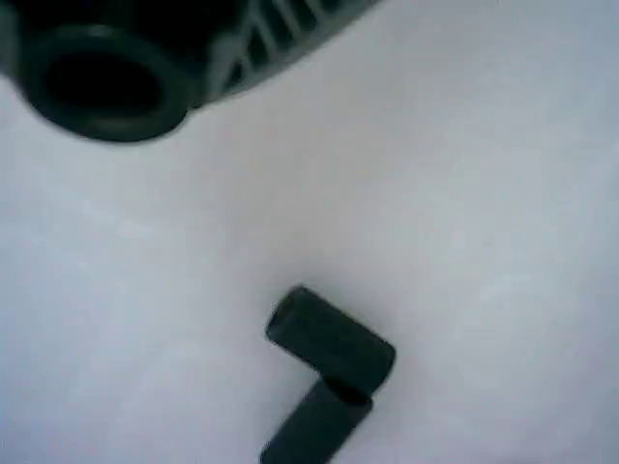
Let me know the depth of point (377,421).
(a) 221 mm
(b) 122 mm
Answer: (a)
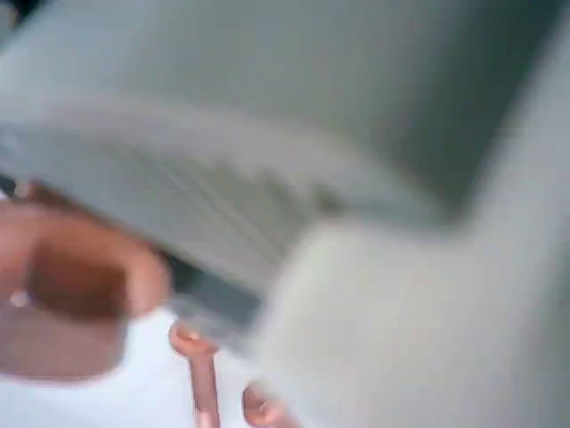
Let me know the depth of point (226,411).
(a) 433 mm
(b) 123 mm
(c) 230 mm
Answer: (c)
